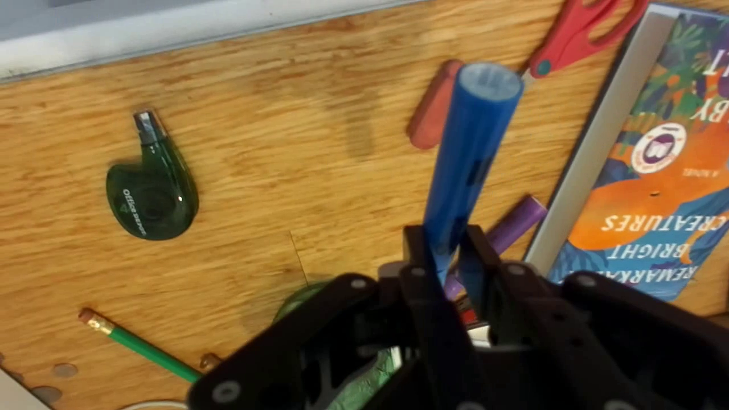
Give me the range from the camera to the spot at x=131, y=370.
Approximately 36.9 cm.
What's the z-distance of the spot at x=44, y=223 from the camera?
Approximately 27.4 cm.
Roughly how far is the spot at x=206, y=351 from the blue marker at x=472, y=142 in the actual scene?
Approximately 33.7 cm.
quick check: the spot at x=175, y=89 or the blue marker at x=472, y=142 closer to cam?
The blue marker at x=472, y=142.
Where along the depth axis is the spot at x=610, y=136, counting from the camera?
Approximately 27.7 cm.
